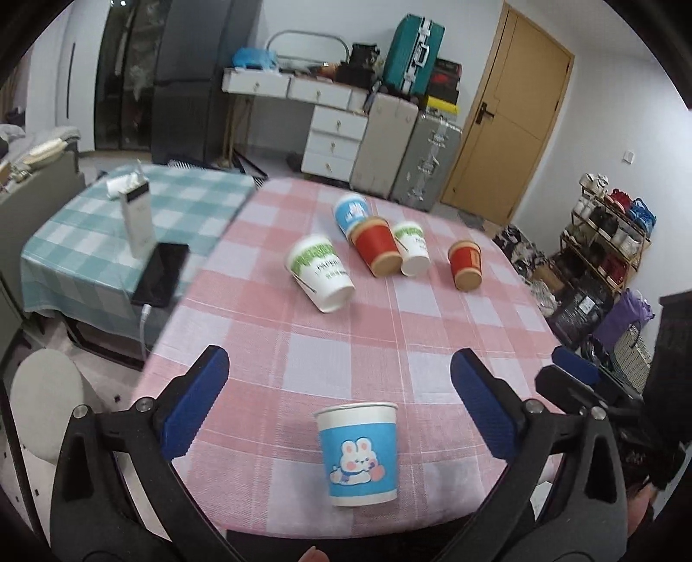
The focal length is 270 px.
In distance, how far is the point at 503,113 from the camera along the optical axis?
1788mm

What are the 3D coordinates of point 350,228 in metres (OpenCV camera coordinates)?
(0.020, -0.076, 0.462)

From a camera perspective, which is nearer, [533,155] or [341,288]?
[341,288]

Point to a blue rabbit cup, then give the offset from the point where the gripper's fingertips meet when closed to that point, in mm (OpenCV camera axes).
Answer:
(357, 454), offset (14, 99, 32)

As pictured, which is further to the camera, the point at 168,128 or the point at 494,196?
the point at 494,196

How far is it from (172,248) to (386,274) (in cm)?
41.6

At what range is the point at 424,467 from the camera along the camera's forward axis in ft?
0.685

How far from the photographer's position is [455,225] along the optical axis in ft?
2.397

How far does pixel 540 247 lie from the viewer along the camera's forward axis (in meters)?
2.049

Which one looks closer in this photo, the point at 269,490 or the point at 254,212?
the point at 269,490

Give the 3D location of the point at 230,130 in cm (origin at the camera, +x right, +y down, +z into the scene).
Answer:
(-82.5, -108.0, 169.9)

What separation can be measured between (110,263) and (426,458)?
62.0 centimetres

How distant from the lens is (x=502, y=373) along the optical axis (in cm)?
33.2

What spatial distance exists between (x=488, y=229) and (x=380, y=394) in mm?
2529

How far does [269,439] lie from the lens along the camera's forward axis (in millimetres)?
204

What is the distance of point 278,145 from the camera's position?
2.050 metres

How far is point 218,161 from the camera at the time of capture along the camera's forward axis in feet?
5.827

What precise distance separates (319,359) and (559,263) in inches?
86.03
